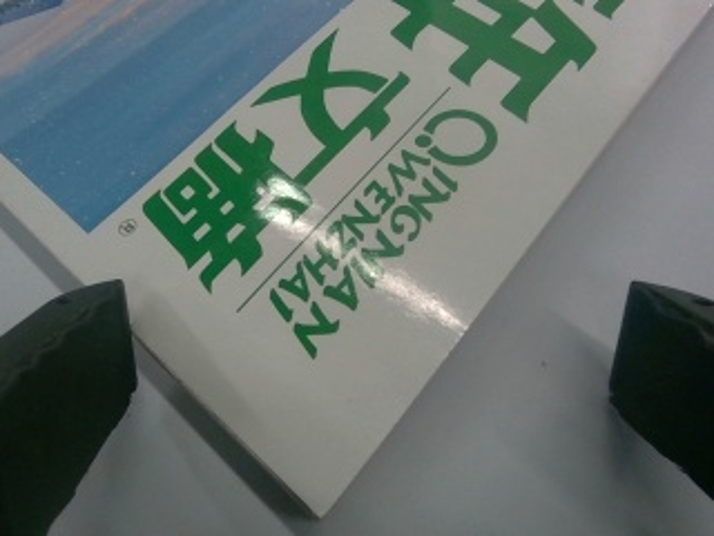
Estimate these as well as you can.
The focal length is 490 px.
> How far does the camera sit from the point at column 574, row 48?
Roughly 4.4 in.
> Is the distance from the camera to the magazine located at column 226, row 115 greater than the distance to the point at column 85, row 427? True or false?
True.
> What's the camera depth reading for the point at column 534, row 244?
Roughly 3.9 in.
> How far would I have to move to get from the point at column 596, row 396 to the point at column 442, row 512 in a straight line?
Roughly 1.4 in.
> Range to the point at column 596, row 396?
Roughly 3.7 in.
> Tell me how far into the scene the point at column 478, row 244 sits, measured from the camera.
Roughly 3.6 in.
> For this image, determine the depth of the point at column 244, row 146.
Roughly 4.0 in.
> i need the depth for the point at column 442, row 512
Roughly 3.6 in.
